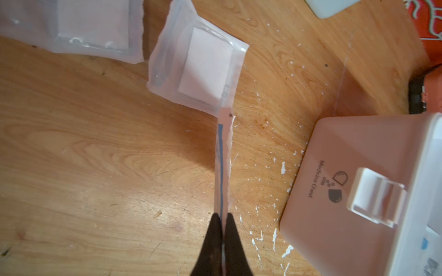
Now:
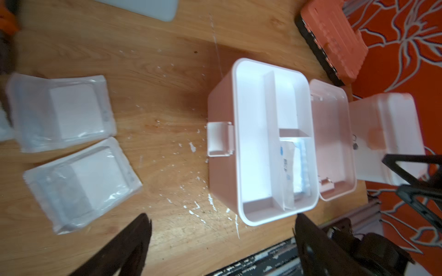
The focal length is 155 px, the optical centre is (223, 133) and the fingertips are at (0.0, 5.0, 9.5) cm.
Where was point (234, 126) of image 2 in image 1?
[409, 195]
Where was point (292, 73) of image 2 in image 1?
out of view
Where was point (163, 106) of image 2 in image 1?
[278, 108]
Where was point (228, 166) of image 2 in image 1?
[368, 235]
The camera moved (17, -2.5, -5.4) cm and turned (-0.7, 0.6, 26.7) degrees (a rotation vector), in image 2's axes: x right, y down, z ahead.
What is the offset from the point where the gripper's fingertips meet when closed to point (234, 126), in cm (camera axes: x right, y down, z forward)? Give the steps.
Same point in image 1: (409, 195)
Lens distortion: small
With the camera's turn undone = (409, 195) rotated by (0.7, -0.6, -26.7) degrees = (412, 104)
Disparity in x = 412 - 234 = 178 px
Pixels from centre = 412 - 223 = 189 px
Depth = (focal length * move right - pixels from centre * move ahead) / disparity = (155 * 17 - 189 * (-5.4)) / 178 = (2635 - (-1020.6)) / 178 = 3655.6 / 178 = 20.5 cm
Right of the camera = (x - centre x) * depth / focal length = (234 - 223) * 20.5 / 155 = 1.5 cm
Down from the camera = (y - centre y) * depth / focal length = (126 - 133) * 20.5 / 155 = -0.9 cm
Offset = (right, down, depth) - fingertips = (1.5, -0.9, 20.5) - (0.0, 5.0, 9.5) = (1.5, -5.9, 11.0) cm
Would the fingertips close on that exact spot? no
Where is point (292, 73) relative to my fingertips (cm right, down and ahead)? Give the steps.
Same point in image 1: out of view, so can't triangulate
Estimated depth ≈ 26.5 cm
Right of the camera ≈ 11.9 cm
Down from the camera ≈ -9.7 cm
Offset = (right, down, depth) - fingertips = (11.9, -9.7, 26.5) - (0.0, 5.0, 9.5) = (11.9, -14.7, 17.0) cm
Would the fingertips close on that exact spot? no
